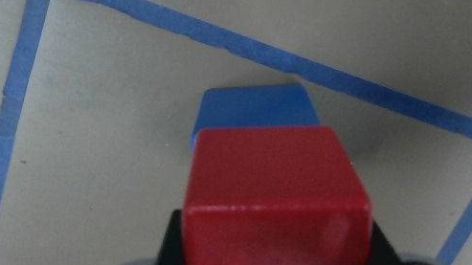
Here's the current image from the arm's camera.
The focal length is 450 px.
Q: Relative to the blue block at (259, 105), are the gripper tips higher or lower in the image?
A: lower
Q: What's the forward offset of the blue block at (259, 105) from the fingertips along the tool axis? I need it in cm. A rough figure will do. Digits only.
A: 3
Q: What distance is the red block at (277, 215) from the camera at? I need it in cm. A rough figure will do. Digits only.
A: 11
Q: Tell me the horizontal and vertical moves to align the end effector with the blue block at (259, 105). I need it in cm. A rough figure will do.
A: left by 0, up by 4
